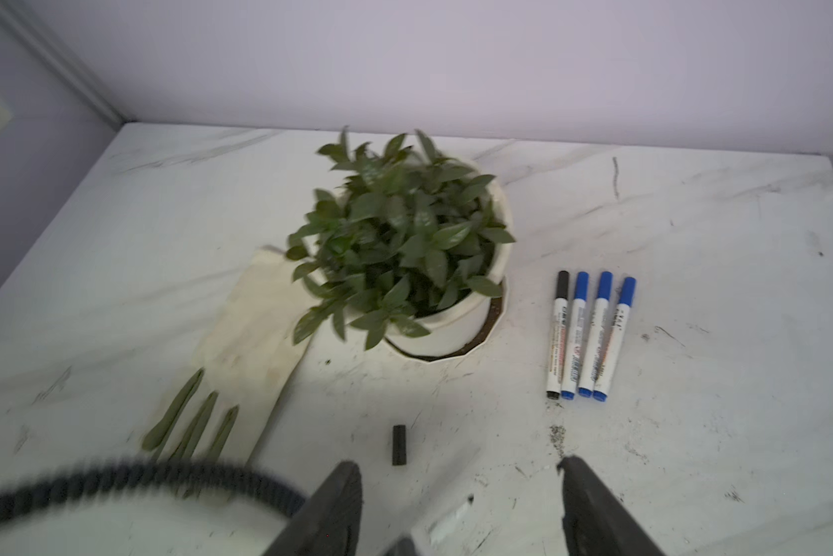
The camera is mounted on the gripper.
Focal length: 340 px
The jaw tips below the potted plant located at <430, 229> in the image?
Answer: yes
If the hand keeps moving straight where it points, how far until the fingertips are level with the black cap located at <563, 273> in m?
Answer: 0.293 metres
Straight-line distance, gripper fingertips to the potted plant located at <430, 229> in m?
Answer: 0.146 metres
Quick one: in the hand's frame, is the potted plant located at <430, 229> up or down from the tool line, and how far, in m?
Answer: up 0.020 metres
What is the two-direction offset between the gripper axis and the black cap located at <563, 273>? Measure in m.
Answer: right 0.130 metres and down 0.079 metres
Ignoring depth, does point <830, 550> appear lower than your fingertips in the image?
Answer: yes
